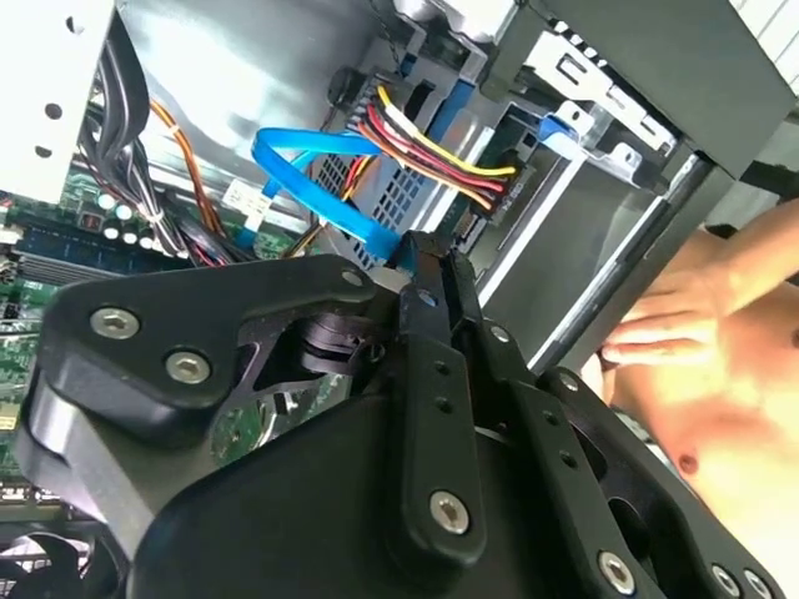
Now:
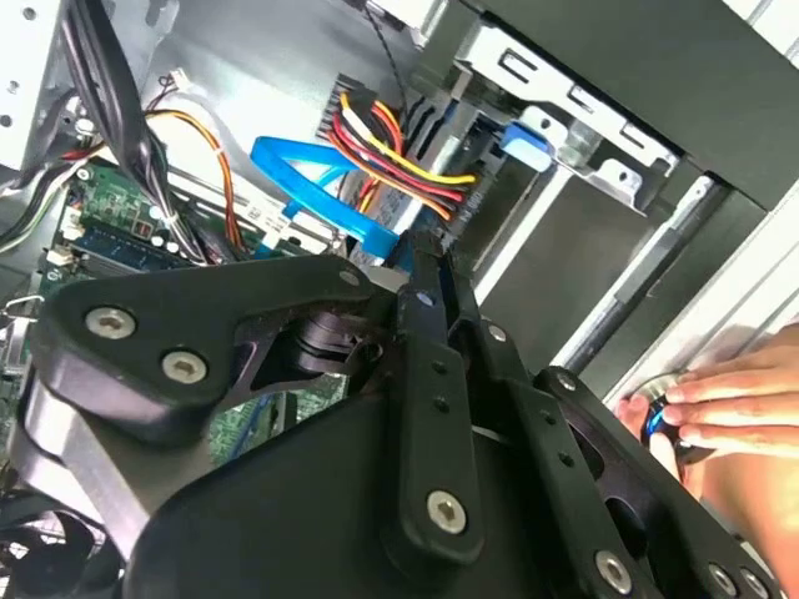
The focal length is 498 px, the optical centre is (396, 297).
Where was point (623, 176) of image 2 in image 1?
[628, 156]
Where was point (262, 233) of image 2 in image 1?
[244, 217]
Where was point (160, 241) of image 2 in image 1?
[114, 233]
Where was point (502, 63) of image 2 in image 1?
[559, 66]
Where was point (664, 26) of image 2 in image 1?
[689, 31]
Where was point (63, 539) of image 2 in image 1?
[49, 561]
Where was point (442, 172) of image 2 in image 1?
[477, 163]
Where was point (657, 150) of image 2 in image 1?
[664, 135]
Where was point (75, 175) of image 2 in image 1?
out of view
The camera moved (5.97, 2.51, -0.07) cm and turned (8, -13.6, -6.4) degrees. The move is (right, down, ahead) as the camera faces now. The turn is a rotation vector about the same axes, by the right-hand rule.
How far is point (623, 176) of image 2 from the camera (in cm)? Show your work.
In image 1: (628, 156)
Lens distortion: small
Corrected for the turn = (628, 156) rotated by (-8, 13.6, 6.4) degrees = (797, 250)
Parallax in x = 797 − 623 = 174 px
Pixels from centre = 797 − 396 = 401 px
Depth = (focal length × move right − pixels from centre × move ahead) / parallax = (498 × 5.97 − 401 × (-0.07)) / 174 = (2973.06 − (-28.07)) / 174 = 3001.13 / 174 = 17.2 cm
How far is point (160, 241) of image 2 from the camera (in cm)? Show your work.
In image 1: (114, 233)
Lens distortion: small
Corrected for the turn = (114, 233) rotated by (-8, 13.6, 6.4) degrees = (260, 284)
Parallax in x = 260 − 160 = 100 px
Pixels from centre = 260 − 396 = -136 px
Depth = (focal length × move right − pixels from centre × move ahead) / parallax = (498 × 5.97 − (-136) × (-0.07)) / 100 = (2973.06 − 9.52) / 100 = 2963.54 / 100 = 29.6 cm
